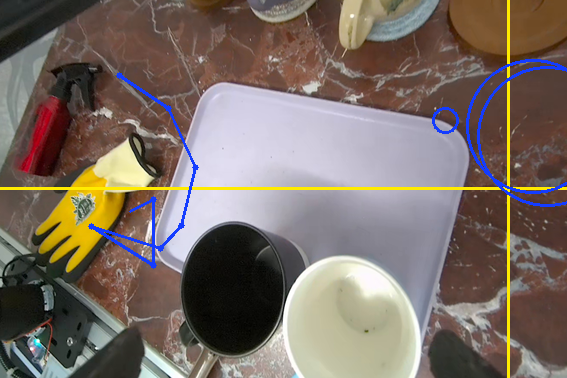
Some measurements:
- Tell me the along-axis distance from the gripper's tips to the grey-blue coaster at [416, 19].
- around 272 mm
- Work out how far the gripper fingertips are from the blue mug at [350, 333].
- around 187 mm
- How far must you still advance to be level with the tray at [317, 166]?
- around 222 mm
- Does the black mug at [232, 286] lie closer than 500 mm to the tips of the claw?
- yes
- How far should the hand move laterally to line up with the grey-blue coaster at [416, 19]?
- right by 143 mm
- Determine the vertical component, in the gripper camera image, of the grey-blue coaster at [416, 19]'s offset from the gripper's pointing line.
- up by 88 mm
